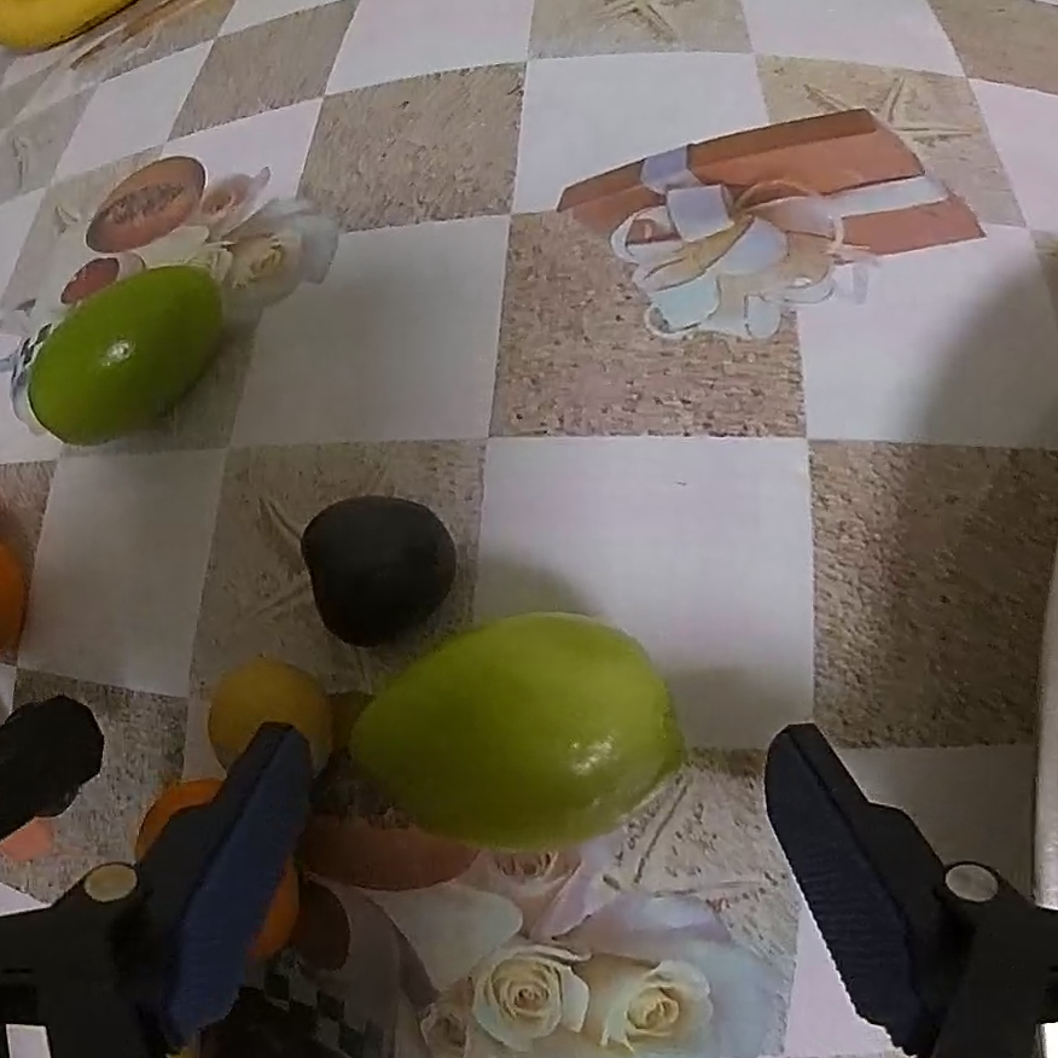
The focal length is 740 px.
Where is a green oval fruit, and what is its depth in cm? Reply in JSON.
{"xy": [525, 732], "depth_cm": 10.1}
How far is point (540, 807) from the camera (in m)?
0.102
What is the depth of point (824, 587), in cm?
13.1
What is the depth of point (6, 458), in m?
0.187
